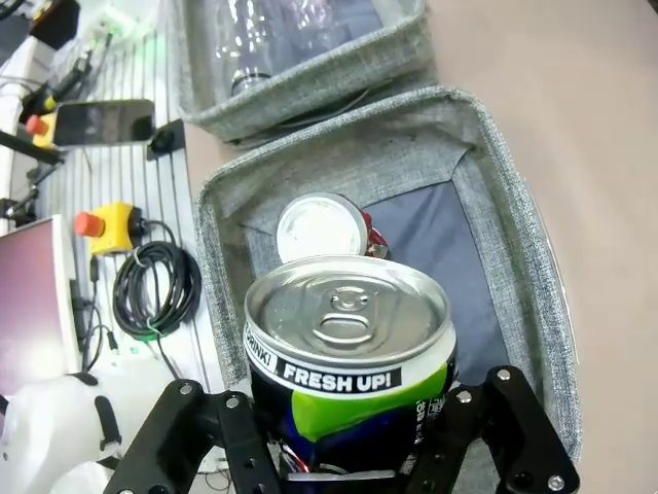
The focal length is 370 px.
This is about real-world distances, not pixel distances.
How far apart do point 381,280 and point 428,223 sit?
0.603 ft

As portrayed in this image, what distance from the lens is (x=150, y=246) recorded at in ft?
1.725

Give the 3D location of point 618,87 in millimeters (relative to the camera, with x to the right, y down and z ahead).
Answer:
(279, -160, 256)

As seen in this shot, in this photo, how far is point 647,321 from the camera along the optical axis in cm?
23.2

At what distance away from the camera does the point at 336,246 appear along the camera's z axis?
186 mm

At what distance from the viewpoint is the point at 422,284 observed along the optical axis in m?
0.116

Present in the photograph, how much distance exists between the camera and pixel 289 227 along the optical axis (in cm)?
19.5

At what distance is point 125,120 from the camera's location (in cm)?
47.9

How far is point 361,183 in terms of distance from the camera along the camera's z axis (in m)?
0.304

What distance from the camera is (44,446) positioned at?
0.252 m

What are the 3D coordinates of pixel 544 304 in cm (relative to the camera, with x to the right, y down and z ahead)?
(13.1, 3.1, 20.1)

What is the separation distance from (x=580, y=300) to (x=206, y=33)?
42.3 cm

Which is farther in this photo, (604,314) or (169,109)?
(169,109)

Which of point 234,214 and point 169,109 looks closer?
point 234,214

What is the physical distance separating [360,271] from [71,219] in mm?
725

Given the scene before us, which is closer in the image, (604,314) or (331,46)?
(604,314)

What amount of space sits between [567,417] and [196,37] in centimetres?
45.1
